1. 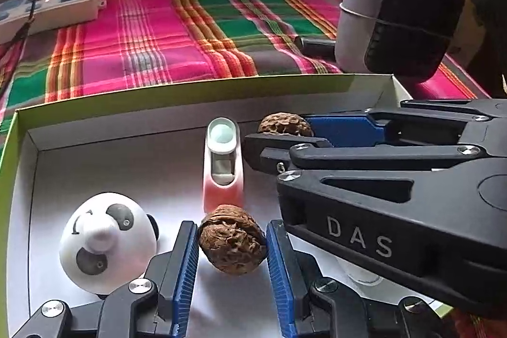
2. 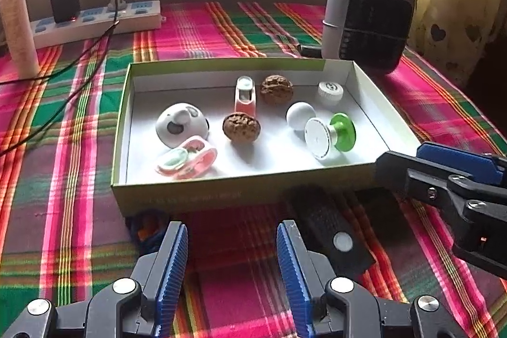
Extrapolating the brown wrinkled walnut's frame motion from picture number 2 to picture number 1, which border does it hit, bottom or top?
Bottom
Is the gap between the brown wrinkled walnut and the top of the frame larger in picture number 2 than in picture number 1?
No
